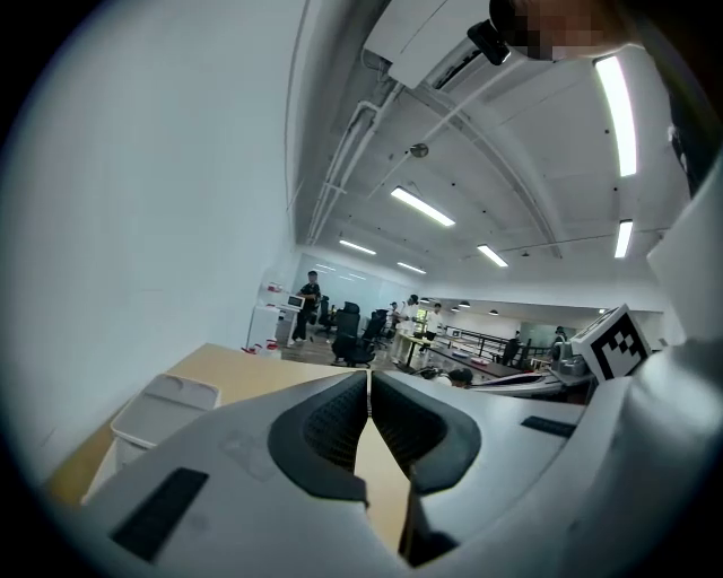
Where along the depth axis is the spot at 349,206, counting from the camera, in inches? Approximately 168.1 in
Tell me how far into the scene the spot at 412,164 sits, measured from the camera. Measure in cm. Approximately 240.4 cm
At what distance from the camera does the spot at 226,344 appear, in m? Approximately 1.030 m
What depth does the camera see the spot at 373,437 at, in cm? Approximately 44.9 cm
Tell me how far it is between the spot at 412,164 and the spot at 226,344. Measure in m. Approximately 3.371 m
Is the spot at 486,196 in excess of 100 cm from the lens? Yes
